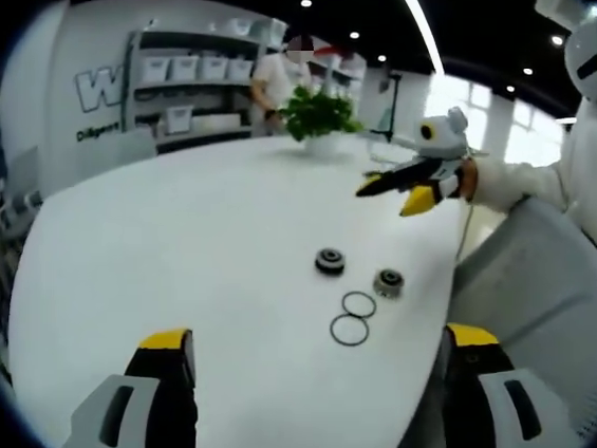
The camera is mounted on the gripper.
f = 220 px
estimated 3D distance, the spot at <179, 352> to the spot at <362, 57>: 538.4 cm.
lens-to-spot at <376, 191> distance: 30.4 cm.
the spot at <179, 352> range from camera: 7.5 cm.
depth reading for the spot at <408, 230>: 43.2 cm.
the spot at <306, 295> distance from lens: 26.9 cm.
